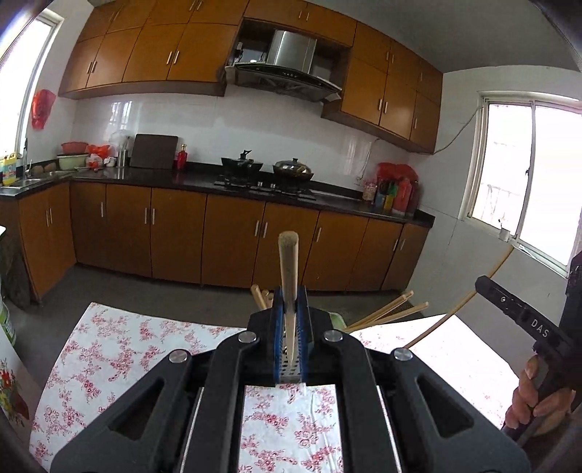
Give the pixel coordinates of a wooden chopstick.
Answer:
[288, 269]

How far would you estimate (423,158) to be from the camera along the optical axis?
1.937 meters

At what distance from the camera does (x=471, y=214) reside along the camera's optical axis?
1.489 metres

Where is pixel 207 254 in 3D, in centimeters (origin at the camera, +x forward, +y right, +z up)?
(144.0, -55.5, -12.2)

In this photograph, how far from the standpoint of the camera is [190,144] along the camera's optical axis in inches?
64.56

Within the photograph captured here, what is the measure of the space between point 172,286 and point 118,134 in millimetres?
1391

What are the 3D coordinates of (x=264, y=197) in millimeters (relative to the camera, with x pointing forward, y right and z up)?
(1393, -162, 247)

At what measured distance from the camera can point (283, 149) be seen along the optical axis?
184.5 centimetres

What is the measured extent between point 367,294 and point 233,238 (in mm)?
1323

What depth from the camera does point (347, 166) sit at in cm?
202.7

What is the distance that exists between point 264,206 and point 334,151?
98.7 centimetres

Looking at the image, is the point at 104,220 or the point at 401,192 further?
the point at 401,192

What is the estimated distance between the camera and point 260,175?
1.714m

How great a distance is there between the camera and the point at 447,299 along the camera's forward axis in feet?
5.040

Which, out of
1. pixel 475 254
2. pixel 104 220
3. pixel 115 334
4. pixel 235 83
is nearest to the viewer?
pixel 115 334

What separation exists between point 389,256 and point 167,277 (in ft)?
5.851

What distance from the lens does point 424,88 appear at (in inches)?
59.75

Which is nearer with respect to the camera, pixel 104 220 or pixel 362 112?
pixel 104 220
